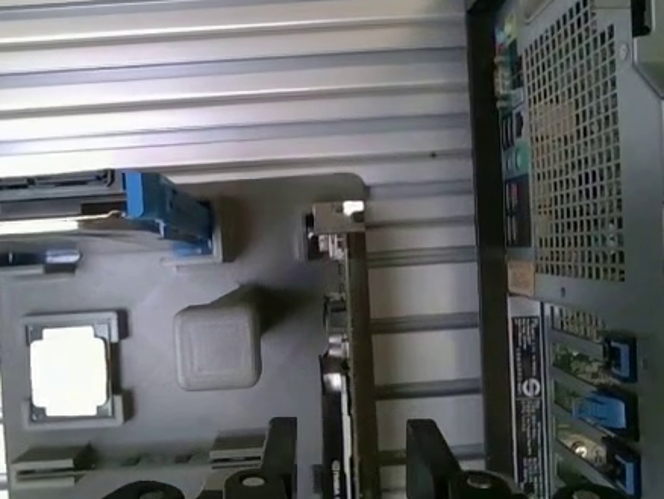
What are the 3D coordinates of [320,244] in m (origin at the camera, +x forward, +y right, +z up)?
(0.292, -0.006, 0.002)

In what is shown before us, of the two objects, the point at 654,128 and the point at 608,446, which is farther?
the point at 608,446

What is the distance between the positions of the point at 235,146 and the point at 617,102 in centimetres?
21.1

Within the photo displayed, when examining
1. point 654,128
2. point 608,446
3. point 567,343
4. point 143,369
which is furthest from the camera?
point 143,369

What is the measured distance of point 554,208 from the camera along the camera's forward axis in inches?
10.79

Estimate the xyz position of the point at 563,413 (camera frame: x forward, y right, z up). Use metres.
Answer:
(0.323, 0.124, -0.088)

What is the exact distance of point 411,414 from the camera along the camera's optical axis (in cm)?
35.5

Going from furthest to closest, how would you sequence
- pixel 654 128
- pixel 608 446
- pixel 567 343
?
pixel 567 343
pixel 608 446
pixel 654 128

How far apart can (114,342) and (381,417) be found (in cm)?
16.1

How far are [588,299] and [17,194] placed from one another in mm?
217

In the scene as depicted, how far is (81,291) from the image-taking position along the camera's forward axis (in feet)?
1.12

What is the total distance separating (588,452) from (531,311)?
0.263ft

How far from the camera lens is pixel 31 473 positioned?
0.31 meters

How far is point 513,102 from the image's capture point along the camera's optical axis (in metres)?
0.32

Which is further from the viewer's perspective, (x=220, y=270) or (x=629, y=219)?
(x=220, y=270)

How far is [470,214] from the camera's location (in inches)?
14.07

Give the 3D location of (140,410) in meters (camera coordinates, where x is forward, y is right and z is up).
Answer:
(0.340, -0.111, -0.093)

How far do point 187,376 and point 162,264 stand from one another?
0.390ft

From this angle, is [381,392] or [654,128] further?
[381,392]

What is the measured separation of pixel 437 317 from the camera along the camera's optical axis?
356mm

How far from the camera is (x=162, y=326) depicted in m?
0.34

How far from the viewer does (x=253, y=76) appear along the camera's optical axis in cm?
35.5
